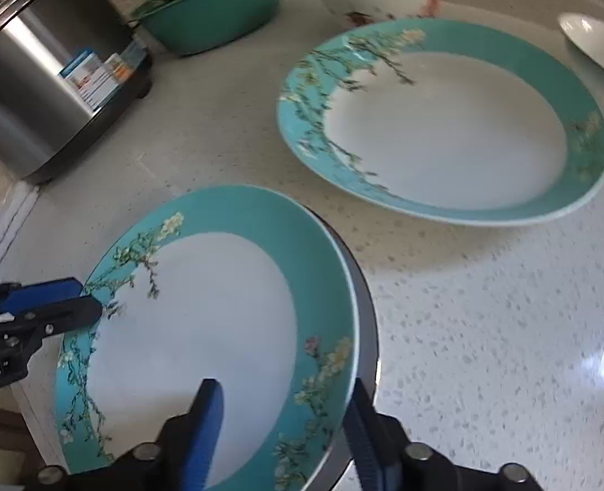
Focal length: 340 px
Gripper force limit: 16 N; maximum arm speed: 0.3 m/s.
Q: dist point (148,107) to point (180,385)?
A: 305 mm
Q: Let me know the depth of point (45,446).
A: 166 mm
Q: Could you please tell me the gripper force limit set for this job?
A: The gripper force limit is 16 N.
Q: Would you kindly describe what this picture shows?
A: Two plates with turquoise rims and pale centres sit on a speckled light countertop, with dark gripper parts at the edges, a shiny metallic appliance and a green bowl behind.
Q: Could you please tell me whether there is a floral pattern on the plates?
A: Yes, the plates have a floral branch pattern on their rims.
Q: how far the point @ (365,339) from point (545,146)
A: 184 mm
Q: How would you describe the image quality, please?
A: Slightly soft and a little blurry.
